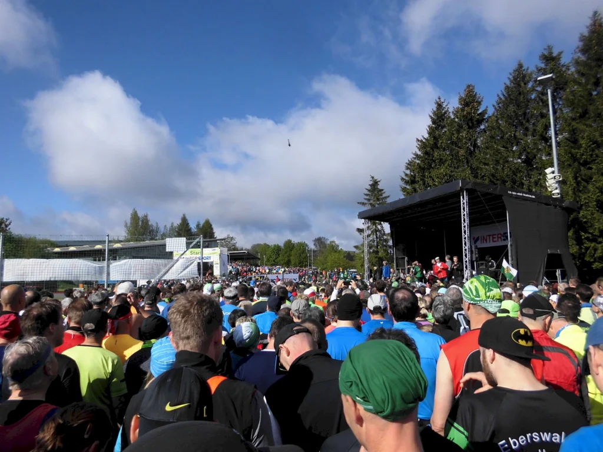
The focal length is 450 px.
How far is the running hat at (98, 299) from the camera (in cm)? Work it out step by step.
Opposite edges: (88, 299), (108, 299)
Real size ≈ 20.4 cm
Size in pixels = 108 - 88 = 20 px
Distance from the camera = focal length × real size / size in pixels = 450 × 20.4 / 20 = 459.0 cm
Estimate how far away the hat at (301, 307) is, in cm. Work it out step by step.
Opposite edges: (290, 306), (309, 306)
Real size ≈ 18.7 cm
Size in pixels = 309 - 290 = 19 px
Distance from the camera = focal length × real size / size in pixels = 450 × 18.7 / 19 = 442.9 cm
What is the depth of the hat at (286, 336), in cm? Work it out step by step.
Opposite edges: (275, 369), (312, 337)
Real size ≈ 23.6 cm
Size in pixels = √((312 - 275)² + (369 - 337)²) = 49 px
Distance from the camera = focal length × real size / size in pixels = 450 × 23.6 / 49 = 216.7 cm
